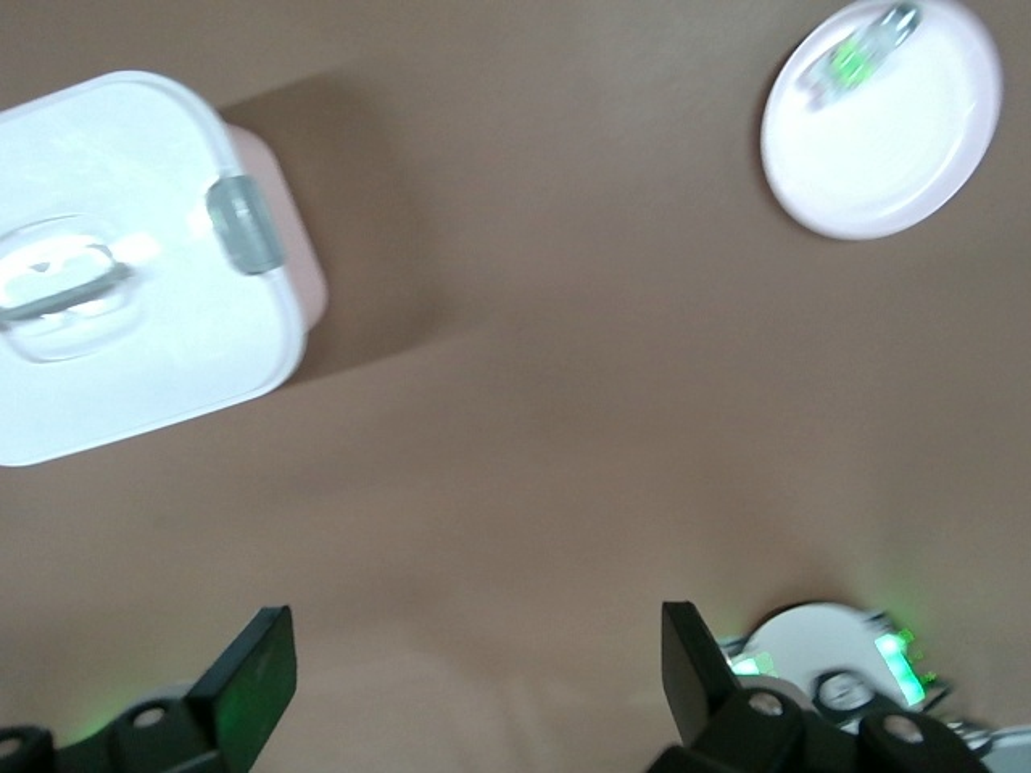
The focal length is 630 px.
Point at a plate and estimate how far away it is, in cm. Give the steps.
Location: (902, 145)
Opposite edges: (762, 119), (997, 119)
Span in pixels = 997 - 762 = 235 px
Actual span ≈ 18.9 cm
Distance = focal length × actual span / span in pixels = 630 × 18.9 / 235 = 50.7 cm
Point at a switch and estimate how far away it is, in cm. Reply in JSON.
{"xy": [864, 47], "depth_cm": 48.6}
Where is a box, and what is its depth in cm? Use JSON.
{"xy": [131, 274], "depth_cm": 45.0}
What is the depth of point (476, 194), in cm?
56.6
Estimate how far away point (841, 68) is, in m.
0.49
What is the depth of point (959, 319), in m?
0.58
